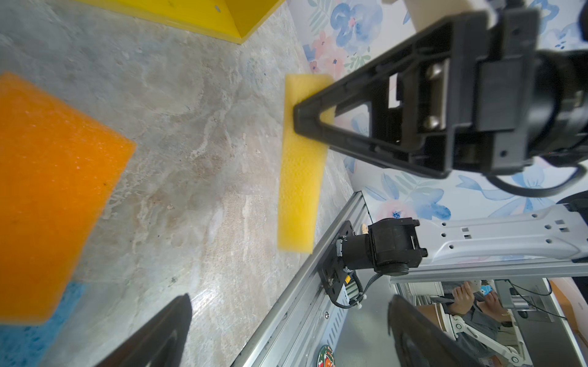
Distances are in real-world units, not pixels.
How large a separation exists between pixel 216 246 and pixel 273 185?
133 millimetres

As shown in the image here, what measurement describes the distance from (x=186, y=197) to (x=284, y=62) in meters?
0.396

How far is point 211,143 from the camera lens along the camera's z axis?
0.811 feet

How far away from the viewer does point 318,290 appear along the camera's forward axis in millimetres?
345

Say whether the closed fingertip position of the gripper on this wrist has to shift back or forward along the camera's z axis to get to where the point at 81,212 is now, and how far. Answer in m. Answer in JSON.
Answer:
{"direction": "forward", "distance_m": 0.027}

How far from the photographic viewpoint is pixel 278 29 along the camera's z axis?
49.0 centimetres

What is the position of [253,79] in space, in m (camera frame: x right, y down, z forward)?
(-0.061, -0.174, 0.351)

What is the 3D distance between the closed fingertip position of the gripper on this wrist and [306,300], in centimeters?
24.7

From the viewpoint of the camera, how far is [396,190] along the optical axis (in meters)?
0.648

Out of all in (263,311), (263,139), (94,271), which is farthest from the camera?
(263,139)

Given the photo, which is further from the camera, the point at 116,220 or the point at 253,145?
the point at 253,145

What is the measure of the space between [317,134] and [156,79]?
0.194 metres

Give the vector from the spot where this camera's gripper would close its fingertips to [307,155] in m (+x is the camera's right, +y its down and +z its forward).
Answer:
(0.014, -0.072, 0.048)

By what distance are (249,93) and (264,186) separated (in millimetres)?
148

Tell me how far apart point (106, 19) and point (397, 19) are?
634 mm

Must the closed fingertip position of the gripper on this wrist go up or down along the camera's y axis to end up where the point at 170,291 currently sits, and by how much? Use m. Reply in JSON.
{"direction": "down", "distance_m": 0.030}

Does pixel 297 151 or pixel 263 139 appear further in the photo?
pixel 263 139

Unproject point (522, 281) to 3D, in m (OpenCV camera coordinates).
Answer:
(0.760, 0.280, 0.666)

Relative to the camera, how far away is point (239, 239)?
244 millimetres

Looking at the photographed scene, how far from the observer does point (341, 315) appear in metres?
0.379

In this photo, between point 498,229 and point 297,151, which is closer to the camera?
point 297,151

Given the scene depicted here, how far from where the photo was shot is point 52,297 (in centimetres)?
10.0

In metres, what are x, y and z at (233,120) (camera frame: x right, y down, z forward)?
(-0.077, -0.088, 0.287)

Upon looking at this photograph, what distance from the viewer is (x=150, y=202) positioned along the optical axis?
17.9cm

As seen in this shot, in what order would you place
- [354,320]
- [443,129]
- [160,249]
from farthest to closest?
1. [354,320]
2. [160,249]
3. [443,129]

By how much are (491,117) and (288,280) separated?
27.0cm

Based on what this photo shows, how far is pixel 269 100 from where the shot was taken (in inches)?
14.91
